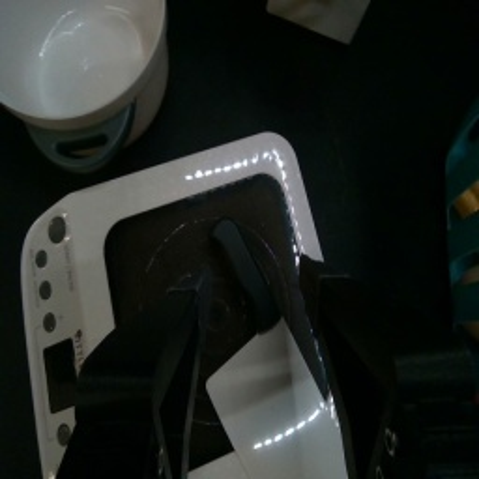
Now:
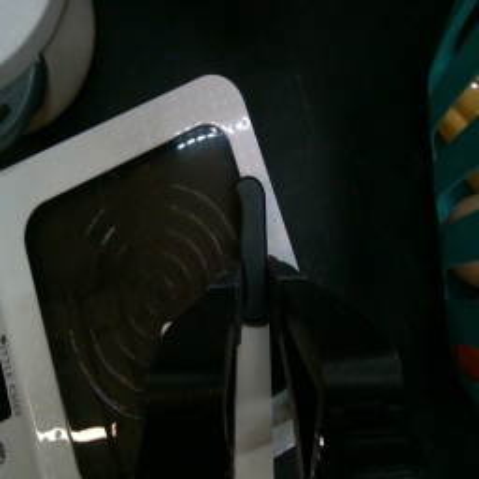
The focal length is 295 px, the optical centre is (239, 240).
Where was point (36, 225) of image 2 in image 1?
[110, 237]
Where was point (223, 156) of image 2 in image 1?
[274, 200]
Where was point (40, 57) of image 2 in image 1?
[134, 100]
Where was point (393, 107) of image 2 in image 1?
[413, 178]
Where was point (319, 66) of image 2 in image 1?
[352, 134]
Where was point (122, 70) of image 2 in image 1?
[187, 114]
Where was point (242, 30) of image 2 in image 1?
[289, 95]
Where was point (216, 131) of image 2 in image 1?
[270, 180]
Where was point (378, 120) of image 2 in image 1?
[401, 187]
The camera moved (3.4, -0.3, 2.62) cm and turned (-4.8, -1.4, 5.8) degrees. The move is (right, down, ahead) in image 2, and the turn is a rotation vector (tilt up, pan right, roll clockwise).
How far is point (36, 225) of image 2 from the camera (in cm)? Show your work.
In image 1: (110, 237)
Lens distortion: small
Corrected for the turn = (110, 237) rotated by (4.8, 1.4, -5.8) degrees = (117, 225)
Parallax in x = 117 - 36 = 81 px
Pixels from centre = 117 - 239 = -122 px
Depth = (focal length * move right - pixels from centre * move ahead) / parallax = (295 * 3.4 - (-122) * 2.62) / 81 = (1003 - (-319.64)) / 81 = 1322.64 / 81 = 16.3 cm
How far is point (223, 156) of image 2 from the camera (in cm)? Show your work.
In image 1: (274, 200)
Lens distortion: small, but non-square pixels can throw off triangulation
Depth: about 16.7 cm
